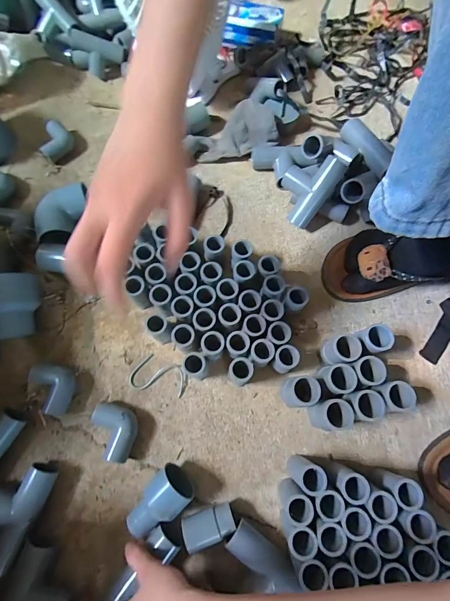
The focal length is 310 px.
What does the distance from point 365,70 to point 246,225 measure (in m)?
0.416

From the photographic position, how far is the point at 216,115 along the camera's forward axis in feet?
1.830

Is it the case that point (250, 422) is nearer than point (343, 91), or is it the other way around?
point (250, 422)

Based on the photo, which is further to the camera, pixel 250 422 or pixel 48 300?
pixel 48 300

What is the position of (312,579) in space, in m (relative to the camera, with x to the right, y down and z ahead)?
(0.084, 0.267, 0.293)

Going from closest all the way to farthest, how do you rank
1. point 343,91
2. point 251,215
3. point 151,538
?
point 151,538
point 251,215
point 343,91

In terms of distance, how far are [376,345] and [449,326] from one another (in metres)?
0.150

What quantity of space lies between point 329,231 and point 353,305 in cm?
12.3

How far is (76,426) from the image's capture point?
0.393 m

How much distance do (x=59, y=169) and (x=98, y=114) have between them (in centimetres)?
13.3

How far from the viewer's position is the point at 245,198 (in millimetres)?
502

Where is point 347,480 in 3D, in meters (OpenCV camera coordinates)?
(0.126, 0.184, 0.315)

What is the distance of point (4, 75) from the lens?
0.537 metres

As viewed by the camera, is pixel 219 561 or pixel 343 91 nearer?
pixel 219 561

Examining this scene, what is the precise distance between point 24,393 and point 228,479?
28.4 cm

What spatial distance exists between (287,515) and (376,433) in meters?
0.159

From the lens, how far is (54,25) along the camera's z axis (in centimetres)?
56.1

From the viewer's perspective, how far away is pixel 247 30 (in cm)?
57.4

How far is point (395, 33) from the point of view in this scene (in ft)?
1.968

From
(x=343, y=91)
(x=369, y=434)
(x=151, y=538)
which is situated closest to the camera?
(x=151, y=538)

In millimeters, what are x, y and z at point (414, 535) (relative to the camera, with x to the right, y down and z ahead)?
(186, 230, 301)

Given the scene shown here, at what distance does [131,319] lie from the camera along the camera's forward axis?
17.26 inches

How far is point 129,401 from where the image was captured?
401 mm
